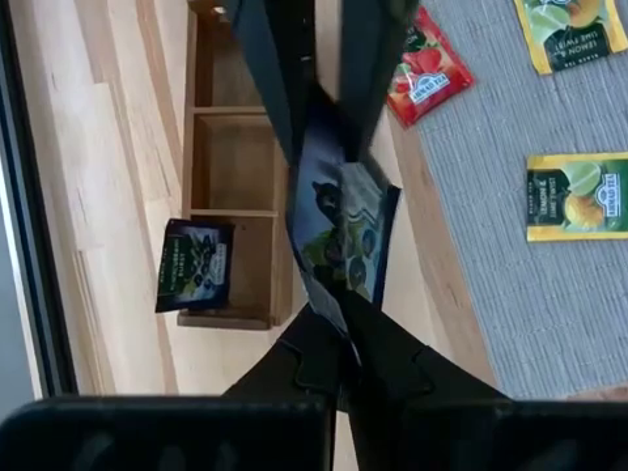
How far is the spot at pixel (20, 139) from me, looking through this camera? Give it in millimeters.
Approx. 379mm.
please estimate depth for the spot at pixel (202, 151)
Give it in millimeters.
Approx. 335mm.
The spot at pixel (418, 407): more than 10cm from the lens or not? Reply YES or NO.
NO.
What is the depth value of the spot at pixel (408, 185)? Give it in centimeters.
Approx. 34.1cm.
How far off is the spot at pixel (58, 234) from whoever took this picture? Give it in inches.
Approx. 15.0in.
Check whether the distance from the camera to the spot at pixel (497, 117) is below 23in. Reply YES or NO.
YES.
